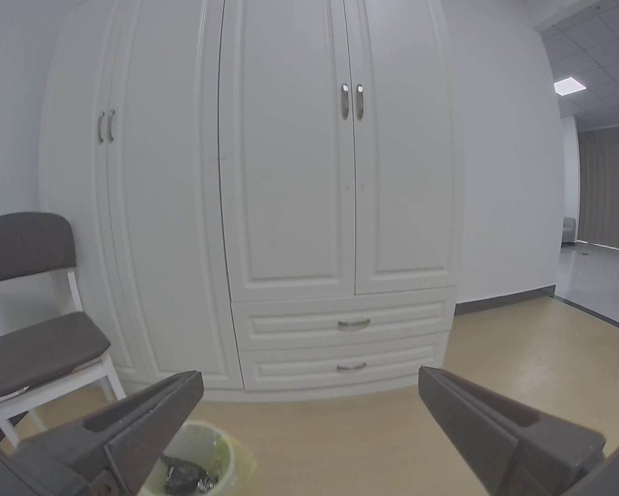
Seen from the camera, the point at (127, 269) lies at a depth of 670 mm.
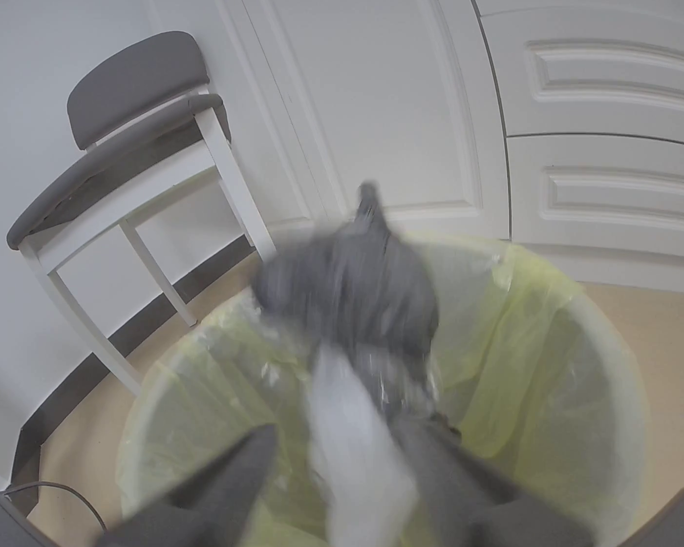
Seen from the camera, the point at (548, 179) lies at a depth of 321 mm.
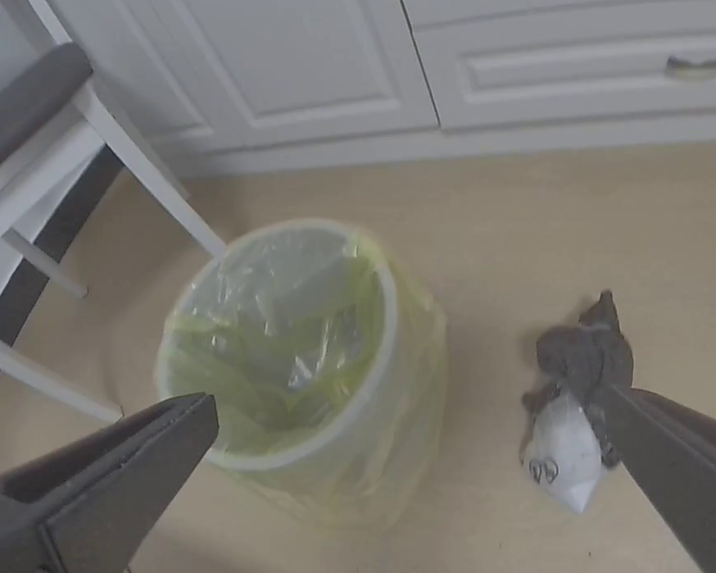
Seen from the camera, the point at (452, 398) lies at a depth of 517 mm.
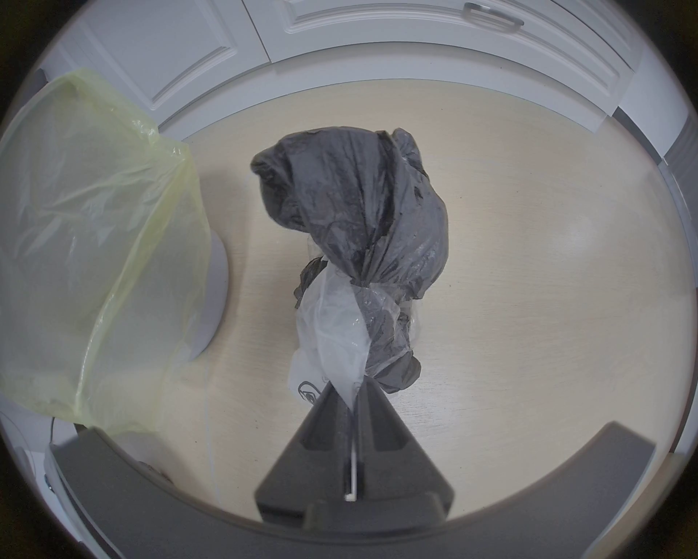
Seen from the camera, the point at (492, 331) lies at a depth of 133 mm.
